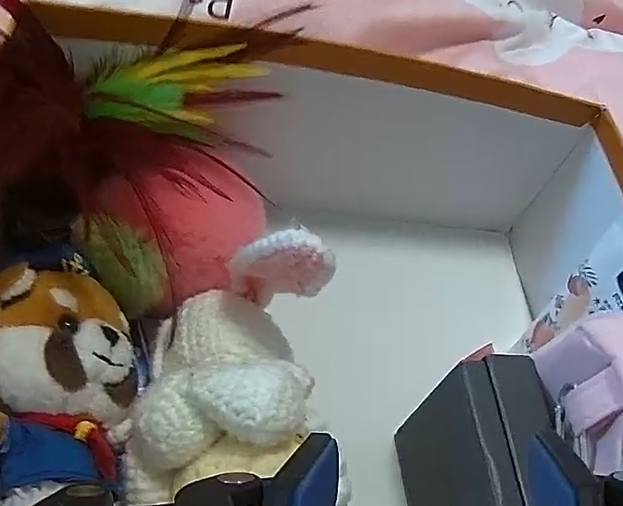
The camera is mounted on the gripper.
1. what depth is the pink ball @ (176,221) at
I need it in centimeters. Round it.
28 centimeters.
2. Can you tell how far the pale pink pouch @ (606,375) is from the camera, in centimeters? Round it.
23 centimeters.
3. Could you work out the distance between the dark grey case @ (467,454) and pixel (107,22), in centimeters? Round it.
23 centimeters.
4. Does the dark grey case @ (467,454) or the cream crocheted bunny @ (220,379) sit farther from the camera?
The dark grey case.
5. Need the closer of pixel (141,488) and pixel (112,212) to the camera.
Pixel (141,488).
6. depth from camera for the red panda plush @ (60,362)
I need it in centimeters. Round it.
23 centimeters.
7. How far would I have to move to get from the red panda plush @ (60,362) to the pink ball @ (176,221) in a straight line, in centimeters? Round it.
8 centimeters.
